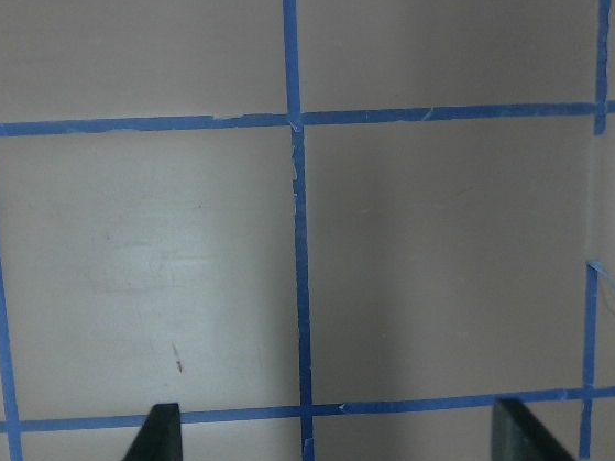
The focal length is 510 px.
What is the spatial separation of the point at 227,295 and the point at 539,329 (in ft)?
0.859

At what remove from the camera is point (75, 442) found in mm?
419

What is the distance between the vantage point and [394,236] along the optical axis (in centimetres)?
41.4

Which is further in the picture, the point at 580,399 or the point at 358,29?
the point at 580,399

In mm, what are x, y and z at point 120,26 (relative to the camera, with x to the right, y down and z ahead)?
(-140, -152, 377)

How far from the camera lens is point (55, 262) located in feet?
1.303

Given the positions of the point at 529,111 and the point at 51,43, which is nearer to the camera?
the point at 51,43

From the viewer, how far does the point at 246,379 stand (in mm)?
421

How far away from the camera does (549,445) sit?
0.119m

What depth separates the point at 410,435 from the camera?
43.8cm

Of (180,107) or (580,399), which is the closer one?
(180,107)

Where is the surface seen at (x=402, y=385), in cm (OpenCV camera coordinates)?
(7.9, 13.0, 43.2)

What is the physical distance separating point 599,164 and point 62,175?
1.395 ft

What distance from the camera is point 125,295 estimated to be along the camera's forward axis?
1.329ft

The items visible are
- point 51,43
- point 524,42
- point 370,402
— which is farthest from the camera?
point 370,402

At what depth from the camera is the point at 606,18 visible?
401 millimetres

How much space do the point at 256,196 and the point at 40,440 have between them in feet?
0.890

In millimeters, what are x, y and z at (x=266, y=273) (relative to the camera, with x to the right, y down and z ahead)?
(-33, 35, 411)

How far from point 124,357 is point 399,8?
0.350 metres

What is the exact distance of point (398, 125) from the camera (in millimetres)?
402

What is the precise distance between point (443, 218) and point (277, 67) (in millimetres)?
177

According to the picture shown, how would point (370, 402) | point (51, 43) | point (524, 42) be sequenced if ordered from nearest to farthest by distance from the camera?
point (51, 43), point (524, 42), point (370, 402)

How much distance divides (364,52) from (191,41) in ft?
0.432
